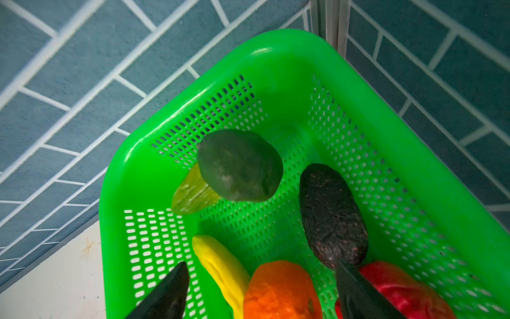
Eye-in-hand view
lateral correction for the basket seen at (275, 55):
Right.
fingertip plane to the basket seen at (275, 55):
0.13 m.
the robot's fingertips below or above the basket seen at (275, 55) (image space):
Below.
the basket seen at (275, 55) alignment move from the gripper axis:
Right by 0.02 m, then up by 0.10 m.
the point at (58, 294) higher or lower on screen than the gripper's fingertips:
Lower.
